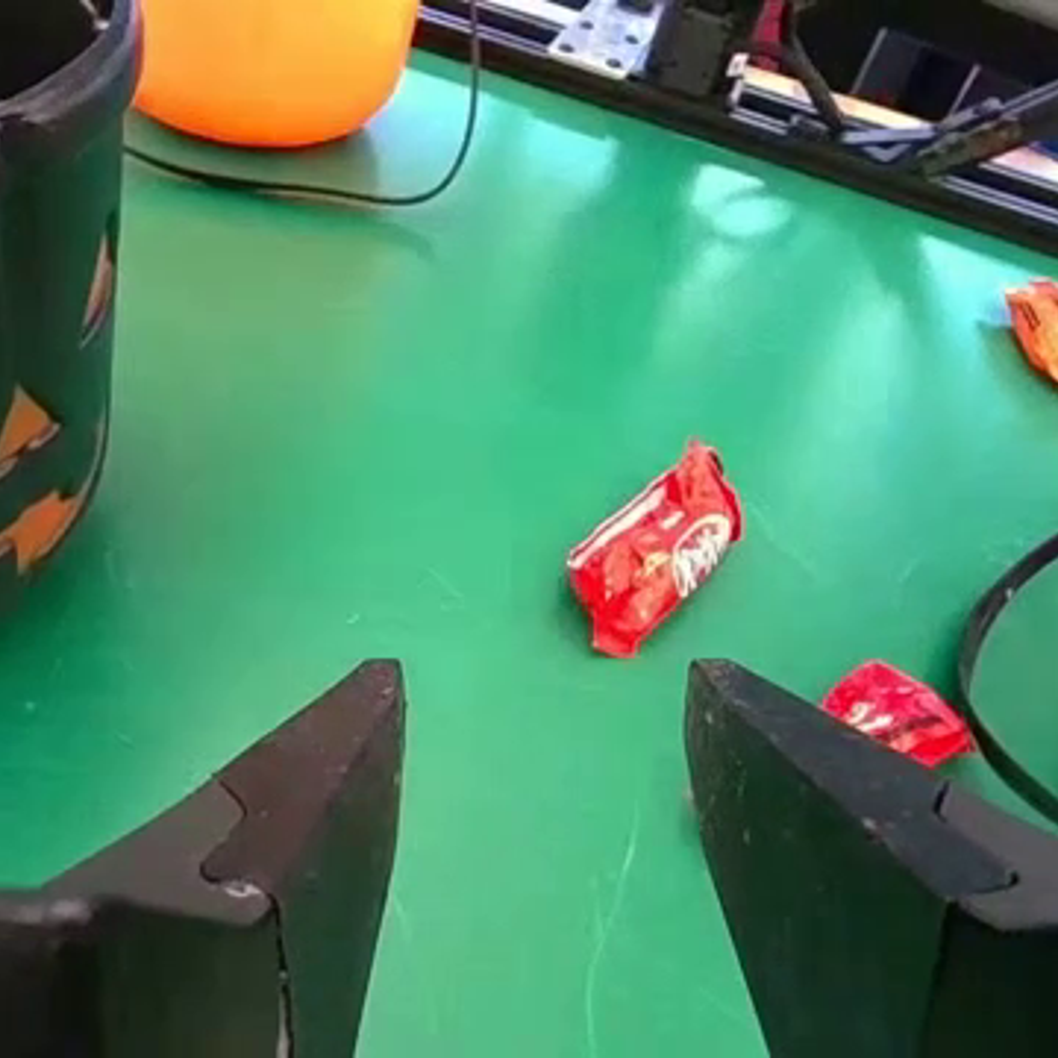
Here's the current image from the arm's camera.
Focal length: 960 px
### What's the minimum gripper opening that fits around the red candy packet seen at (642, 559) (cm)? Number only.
3.4

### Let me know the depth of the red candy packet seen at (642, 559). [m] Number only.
0.276

